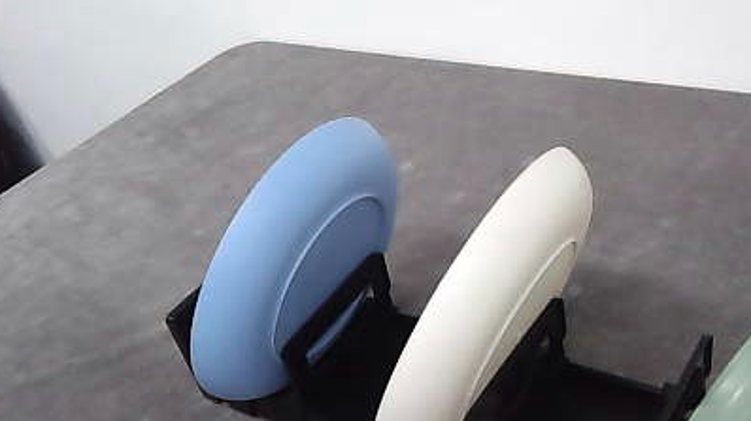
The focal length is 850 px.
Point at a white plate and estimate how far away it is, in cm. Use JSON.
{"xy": [514, 265], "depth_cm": 39.5}
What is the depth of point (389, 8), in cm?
96.8
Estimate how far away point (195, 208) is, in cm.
83.9
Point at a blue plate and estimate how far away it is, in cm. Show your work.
Location: (317, 214)
Opposite edges: (199, 382), (379, 136)
Span in pixels = √((379 - 199)² + (382 - 136)²) = 305 px
Real span ≈ 18.3 cm
Distance from the camera = focal length × real span / span in pixels = 850 × 18.3 / 305 = 51.0 cm
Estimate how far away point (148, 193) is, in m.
0.886
